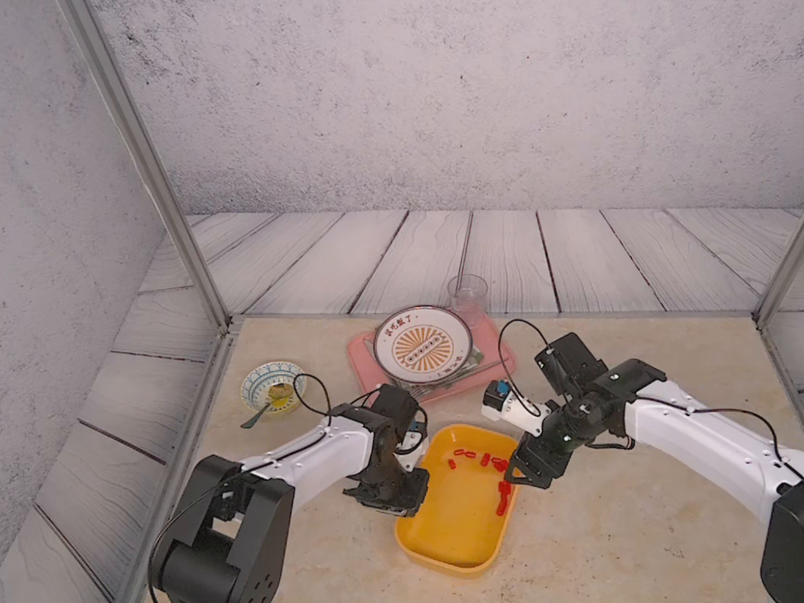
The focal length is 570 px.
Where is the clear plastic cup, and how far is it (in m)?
(467, 292), 1.216 m
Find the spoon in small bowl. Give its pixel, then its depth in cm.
(245, 424), 97.0 cm
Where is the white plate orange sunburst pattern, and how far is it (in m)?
(427, 344), 1.162 m
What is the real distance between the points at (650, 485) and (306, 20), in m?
0.909
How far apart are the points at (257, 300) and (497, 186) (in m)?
0.574
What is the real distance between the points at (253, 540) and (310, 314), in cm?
83.2
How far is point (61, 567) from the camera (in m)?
0.782
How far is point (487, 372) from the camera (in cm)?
113.6
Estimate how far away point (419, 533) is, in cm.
92.3
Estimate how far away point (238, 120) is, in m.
0.946
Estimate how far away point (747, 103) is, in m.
0.930
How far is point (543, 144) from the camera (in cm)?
98.3
